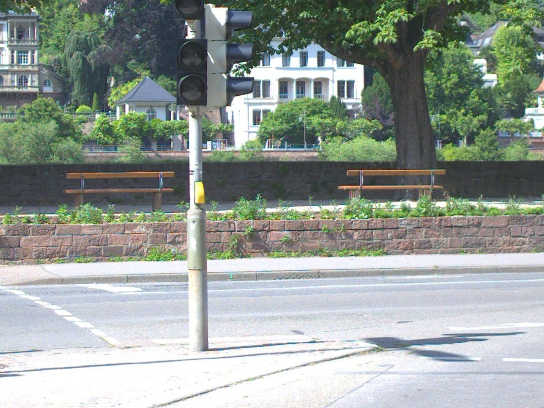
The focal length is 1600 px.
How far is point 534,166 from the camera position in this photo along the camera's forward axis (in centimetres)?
4042

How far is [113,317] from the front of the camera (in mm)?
17729

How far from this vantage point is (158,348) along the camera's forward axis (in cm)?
1478

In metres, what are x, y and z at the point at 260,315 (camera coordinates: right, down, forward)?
(-0.13, 1.22, 17.65)

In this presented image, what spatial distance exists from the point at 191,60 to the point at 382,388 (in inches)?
128

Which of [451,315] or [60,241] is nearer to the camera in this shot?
[451,315]

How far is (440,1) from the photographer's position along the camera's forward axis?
37625mm

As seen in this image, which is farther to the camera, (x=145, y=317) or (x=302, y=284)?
(x=302, y=284)

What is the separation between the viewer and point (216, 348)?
1351 cm

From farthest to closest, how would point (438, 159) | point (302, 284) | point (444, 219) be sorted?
point (438, 159) → point (444, 219) → point (302, 284)

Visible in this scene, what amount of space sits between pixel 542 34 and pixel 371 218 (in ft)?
22.8

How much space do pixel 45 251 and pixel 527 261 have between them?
8.13 meters

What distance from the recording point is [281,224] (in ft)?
90.6

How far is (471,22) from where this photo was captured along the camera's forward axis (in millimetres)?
39190

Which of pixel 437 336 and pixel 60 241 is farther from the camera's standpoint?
pixel 60 241

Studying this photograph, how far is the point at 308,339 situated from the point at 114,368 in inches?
131

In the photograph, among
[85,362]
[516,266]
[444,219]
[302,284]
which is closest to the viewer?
[85,362]

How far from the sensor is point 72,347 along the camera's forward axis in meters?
14.7

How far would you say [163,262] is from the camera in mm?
26611

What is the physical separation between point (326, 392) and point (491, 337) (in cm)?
451

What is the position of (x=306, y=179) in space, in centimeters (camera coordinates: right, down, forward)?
(82, -57, 3816)

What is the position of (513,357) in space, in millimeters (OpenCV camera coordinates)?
(2097, 1326, 13912)

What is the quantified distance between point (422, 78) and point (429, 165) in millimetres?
1924
